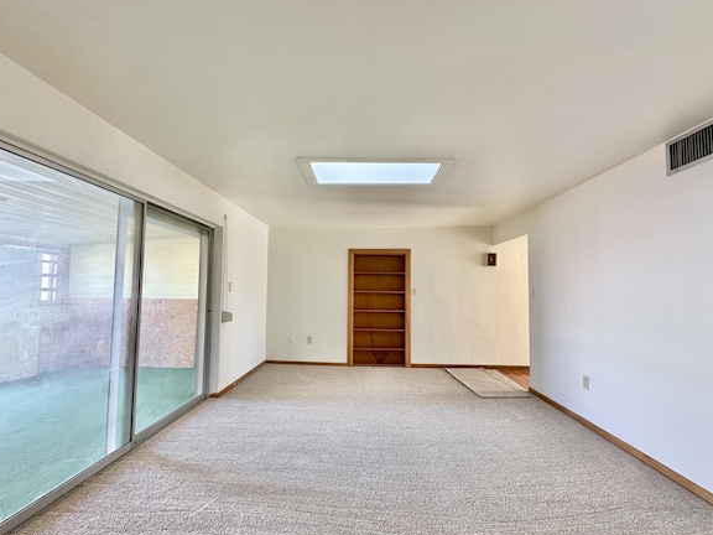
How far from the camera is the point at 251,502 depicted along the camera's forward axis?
1.87 meters

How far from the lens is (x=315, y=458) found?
2.36m

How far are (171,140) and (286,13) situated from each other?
1506 mm

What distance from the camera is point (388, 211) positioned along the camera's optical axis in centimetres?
431

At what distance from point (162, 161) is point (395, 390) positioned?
3.40 metres

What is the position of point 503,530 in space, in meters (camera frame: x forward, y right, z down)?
(1.66, 0.74, 1.33)

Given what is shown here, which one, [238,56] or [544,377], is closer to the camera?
[238,56]

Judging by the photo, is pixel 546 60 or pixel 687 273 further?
pixel 687 273

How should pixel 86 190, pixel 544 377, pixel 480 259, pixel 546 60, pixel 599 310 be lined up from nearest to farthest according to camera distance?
pixel 546 60 → pixel 86 190 → pixel 599 310 → pixel 544 377 → pixel 480 259

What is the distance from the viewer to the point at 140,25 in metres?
1.31

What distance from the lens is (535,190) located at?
3.39m

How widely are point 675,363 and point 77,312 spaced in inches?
151

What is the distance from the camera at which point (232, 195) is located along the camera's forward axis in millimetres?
3713

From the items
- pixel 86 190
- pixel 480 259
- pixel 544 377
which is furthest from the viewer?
pixel 480 259

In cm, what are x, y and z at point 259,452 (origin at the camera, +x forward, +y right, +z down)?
(244, -72, 137)

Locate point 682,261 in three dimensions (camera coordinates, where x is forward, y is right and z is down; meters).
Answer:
(2.17, 2.11, -0.03)

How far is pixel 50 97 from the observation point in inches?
68.9

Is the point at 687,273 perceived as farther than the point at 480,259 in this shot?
No

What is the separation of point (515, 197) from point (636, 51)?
2.32 meters

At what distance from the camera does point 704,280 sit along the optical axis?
6.64 ft

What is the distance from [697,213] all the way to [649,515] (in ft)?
5.86

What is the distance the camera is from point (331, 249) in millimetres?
5471

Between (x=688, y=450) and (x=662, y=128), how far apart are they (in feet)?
6.60
